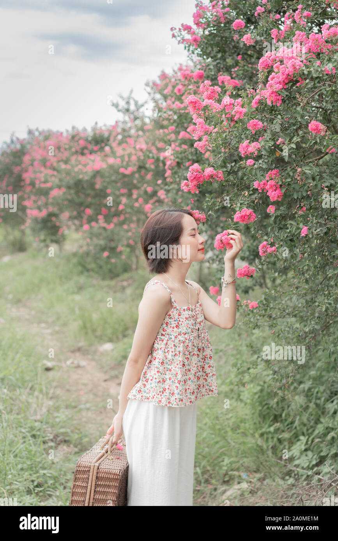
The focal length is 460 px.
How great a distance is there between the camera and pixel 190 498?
6.98ft

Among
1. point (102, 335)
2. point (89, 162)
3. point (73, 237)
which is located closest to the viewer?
point (102, 335)

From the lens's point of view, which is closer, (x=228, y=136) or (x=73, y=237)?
(x=228, y=136)

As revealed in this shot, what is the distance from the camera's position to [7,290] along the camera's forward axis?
8.27 meters

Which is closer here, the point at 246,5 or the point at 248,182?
the point at 248,182

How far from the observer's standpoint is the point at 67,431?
3670mm

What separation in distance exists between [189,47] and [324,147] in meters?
1.68

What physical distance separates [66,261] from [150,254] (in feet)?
24.4

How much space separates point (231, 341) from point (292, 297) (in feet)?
4.82

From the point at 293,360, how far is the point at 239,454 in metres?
0.94

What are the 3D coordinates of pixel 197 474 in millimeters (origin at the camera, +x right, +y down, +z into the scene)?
(206, 1500, 3363)

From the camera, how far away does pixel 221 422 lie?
3.69m

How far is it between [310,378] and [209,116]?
1.99 meters

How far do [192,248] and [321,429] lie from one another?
1686 mm

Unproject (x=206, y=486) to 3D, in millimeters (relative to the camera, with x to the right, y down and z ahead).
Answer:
(262, 1518, 3207)

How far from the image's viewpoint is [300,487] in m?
2.81

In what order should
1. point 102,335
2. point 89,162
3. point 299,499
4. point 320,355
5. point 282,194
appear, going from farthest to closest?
point 89,162 → point 102,335 → point 320,355 → point 299,499 → point 282,194

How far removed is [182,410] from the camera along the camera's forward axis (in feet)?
6.65

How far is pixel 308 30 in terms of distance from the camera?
7.57 feet

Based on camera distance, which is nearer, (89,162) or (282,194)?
(282,194)

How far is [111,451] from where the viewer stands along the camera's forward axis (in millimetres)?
2064

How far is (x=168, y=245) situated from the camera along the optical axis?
79.8 inches

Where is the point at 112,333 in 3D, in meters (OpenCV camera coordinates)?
(-0.72, 0.80, 5.84)
